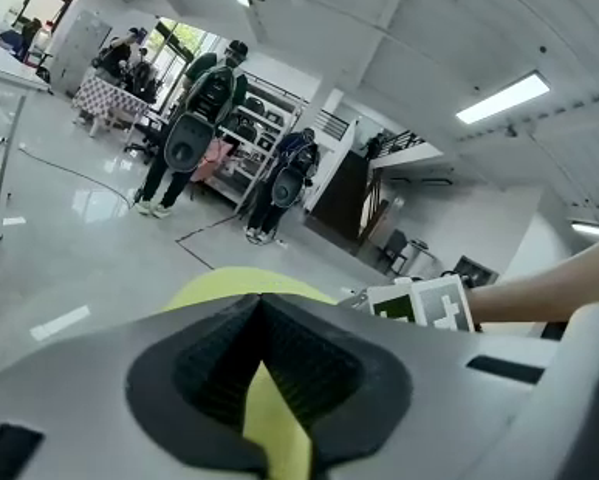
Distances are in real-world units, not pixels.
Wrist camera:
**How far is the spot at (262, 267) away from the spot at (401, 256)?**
The spot at (401, 256) lies at a distance from the spot at (262, 267) of about 11.3 ft.

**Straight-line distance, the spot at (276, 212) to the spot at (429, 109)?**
The spot at (276, 212) and the spot at (429, 109) sit about 8.7 ft from each other.

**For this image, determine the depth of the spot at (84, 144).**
The z-distance from the camera to the spot at (84, 144) is 5.8 ft.

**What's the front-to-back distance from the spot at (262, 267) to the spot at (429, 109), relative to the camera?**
Depth-wise, the spot at (429, 109) exceeds the spot at (262, 267) by 2.0 ft.

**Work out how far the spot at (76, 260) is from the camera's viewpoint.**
Measured from the camera, the spot at (76, 260) is 2.9 ft away.

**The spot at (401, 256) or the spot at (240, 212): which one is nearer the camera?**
Looking at the spot at (401, 256) and the spot at (240, 212), what sits nearer the lens is the spot at (240, 212).

